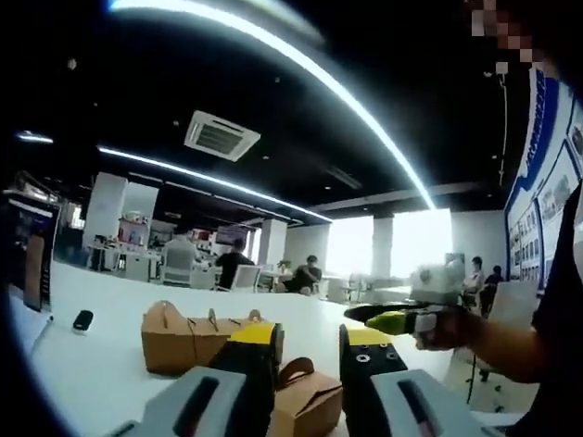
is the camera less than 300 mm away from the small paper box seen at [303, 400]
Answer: Yes.
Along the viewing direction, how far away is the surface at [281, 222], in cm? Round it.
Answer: Looks like 599 cm.
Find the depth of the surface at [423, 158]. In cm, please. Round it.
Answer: Depth: 248 cm.
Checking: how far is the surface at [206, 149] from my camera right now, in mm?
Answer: Close to 2623 mm.
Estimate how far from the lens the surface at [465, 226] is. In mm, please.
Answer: Maybe 2916 mm.
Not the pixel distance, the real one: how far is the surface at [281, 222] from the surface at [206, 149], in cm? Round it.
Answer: Estimated: 370 cm.
